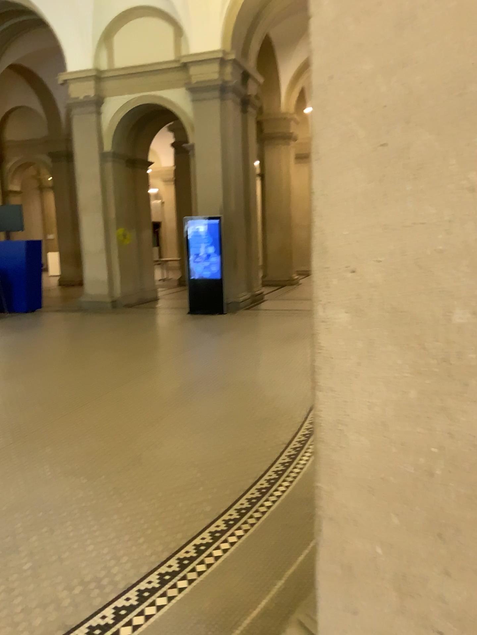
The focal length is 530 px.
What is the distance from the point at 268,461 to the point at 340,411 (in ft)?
7.30

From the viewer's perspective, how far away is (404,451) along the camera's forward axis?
107cm

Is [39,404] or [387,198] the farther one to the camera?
[39,404]

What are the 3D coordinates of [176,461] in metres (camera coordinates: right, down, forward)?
(-0.40, 0.92, 3.33)

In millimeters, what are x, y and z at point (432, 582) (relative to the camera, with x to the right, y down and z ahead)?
(387, 538, 1060)

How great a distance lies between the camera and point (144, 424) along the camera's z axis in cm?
400

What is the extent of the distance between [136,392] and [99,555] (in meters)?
2.45

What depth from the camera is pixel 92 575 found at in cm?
221

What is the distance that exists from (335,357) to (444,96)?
0.56 m

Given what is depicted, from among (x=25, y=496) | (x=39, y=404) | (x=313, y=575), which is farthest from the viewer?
(x=39, y=404)

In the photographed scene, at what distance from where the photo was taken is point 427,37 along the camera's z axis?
93 centimetres

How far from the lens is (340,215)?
1.11 meters

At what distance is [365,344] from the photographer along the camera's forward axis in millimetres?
1104

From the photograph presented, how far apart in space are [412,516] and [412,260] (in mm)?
518

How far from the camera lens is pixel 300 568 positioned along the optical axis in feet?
7.29

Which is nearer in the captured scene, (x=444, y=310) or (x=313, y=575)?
(x=444, y=310)

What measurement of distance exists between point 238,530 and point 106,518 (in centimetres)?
68

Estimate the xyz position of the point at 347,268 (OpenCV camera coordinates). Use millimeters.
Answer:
(228, -101, 1111)

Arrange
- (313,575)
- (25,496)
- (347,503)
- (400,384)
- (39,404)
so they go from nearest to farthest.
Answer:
(400,384) < (347,503) < (313,575) < (25,496) < (39,404)

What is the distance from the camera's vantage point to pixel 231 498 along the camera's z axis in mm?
2826

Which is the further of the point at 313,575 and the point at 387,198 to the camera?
the point at 313,575

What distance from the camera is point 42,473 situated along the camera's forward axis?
10.5 ft

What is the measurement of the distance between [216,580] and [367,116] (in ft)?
6.22
